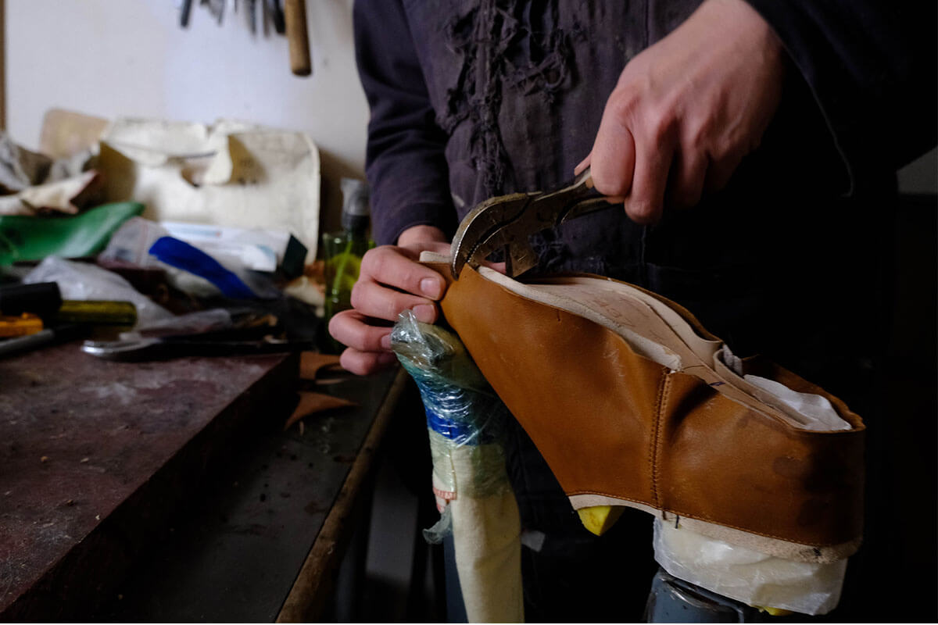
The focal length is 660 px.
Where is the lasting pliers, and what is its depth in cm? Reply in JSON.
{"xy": [521, 224], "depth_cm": 34.3}
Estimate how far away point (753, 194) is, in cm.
42.6
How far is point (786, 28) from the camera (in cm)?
30.3
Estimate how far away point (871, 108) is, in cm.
31.8
